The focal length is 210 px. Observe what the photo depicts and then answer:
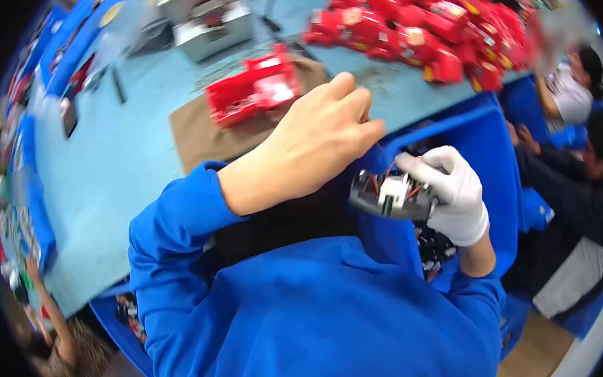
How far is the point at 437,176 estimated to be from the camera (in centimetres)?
16.7

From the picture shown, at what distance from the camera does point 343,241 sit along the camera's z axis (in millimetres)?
392

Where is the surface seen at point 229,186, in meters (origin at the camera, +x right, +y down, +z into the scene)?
(-0.058, -0.002, 0.166)

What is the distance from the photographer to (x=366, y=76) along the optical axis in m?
0.351

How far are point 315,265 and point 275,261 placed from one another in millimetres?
76

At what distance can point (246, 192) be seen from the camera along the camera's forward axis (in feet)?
0.532

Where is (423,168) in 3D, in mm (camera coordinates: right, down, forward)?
(112, -20, 174)

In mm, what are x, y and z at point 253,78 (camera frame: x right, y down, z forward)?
(-69, -152, 263)

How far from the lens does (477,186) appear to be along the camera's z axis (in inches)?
6.00

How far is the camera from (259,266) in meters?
0.339

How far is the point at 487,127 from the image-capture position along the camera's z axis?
15.95 inches

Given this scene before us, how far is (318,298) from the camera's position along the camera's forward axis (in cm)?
22.5

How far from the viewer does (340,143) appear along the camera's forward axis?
5.66 inches
